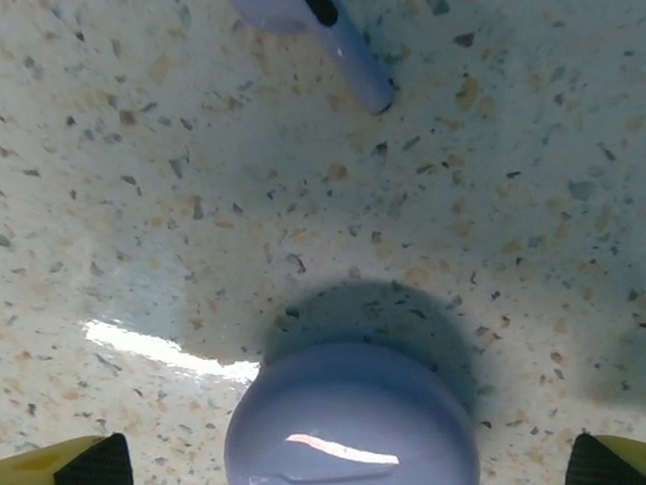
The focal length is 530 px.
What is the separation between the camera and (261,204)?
0.101 m

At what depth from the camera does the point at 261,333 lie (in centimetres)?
10.9

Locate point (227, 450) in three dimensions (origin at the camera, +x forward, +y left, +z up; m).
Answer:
(0.101, 0.019, -0.041)

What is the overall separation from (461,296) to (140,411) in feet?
0.253

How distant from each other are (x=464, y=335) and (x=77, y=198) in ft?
0.268

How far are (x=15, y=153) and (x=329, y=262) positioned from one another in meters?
0.066

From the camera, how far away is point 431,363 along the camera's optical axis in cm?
10.5

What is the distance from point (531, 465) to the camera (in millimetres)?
108

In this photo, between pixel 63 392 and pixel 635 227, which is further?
pixel 63 392

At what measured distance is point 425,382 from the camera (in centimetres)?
9.5

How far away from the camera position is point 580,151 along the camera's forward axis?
0.290 ft

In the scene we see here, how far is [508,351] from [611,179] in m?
0.037

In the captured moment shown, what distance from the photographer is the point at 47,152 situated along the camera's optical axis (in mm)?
105

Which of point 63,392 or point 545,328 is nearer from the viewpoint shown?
point 545,328

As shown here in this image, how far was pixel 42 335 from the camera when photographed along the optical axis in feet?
0.388

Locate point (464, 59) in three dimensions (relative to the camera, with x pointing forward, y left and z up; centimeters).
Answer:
(8.7, -2.3, 3.0)

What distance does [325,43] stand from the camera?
0.262 ft

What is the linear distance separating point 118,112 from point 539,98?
7.5cm

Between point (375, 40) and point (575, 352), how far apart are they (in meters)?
0.069

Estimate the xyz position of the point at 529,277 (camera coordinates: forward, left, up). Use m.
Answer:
(0.096, -0.038, -0.007)
